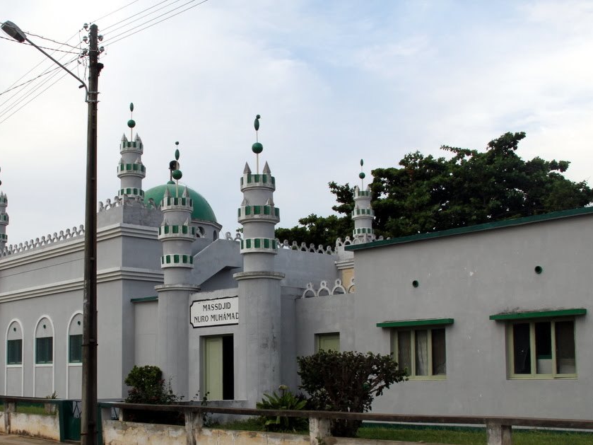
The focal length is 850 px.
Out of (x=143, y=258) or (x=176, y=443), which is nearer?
(x=176, y=443)

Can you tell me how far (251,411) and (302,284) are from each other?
1280 cm

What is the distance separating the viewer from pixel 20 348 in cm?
3060

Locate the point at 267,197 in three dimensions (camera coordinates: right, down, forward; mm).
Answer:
(-723, -633, 21038)

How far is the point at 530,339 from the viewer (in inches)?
649

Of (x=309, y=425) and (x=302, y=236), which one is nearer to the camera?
(x=309, y=425)

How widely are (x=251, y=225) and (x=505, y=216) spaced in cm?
2085

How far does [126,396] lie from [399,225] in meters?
17.5

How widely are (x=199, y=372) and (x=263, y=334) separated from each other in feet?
10.1

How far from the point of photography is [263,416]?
16130 millimetres

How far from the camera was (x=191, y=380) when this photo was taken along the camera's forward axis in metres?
22.5

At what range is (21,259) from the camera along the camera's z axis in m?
30.5

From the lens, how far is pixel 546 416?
1593cm

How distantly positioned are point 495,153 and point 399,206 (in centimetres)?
522

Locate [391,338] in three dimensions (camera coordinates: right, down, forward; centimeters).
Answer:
(209, 255, 1875)

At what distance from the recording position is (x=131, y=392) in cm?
2089

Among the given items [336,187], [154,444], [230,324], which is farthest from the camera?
[336,187]

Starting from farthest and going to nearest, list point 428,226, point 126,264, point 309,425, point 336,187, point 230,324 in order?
point 336,187
point 428,226
point 126,264
point 230,324
point 309,425

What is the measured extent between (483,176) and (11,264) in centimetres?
2109

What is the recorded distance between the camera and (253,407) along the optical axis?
19.6 m

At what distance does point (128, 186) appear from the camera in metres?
28.8

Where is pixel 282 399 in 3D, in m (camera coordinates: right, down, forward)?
(-0.28, 3.54, 16.95)

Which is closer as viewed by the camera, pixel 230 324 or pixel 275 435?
pixel 275 435
